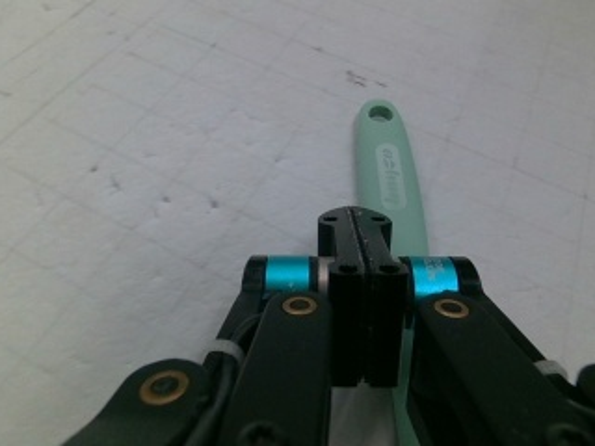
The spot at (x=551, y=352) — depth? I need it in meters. about 0.103 m
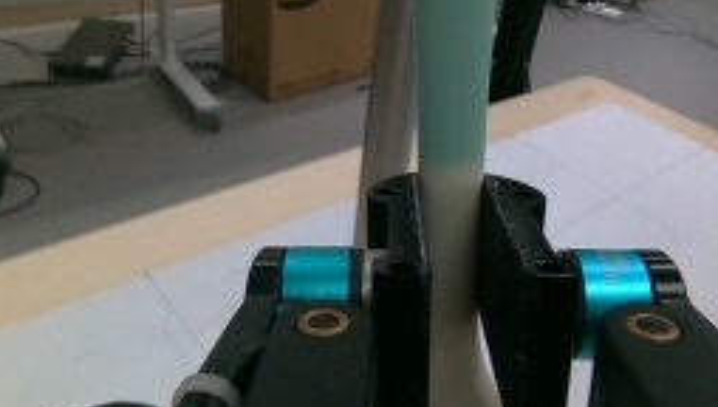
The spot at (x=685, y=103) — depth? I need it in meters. about 2.490 m
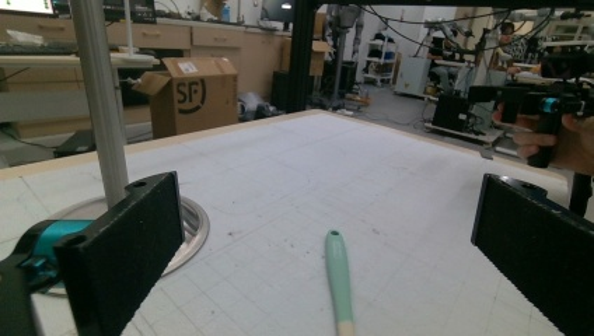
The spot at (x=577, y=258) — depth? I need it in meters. about 0.060 m
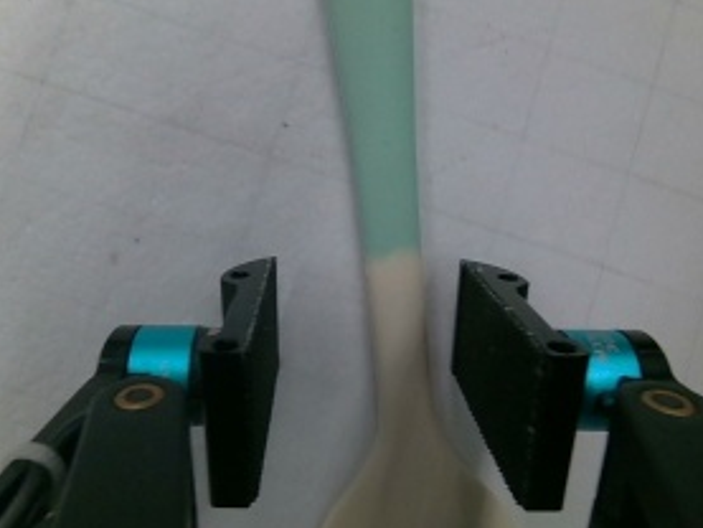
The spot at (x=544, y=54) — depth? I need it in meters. about 0.119 m
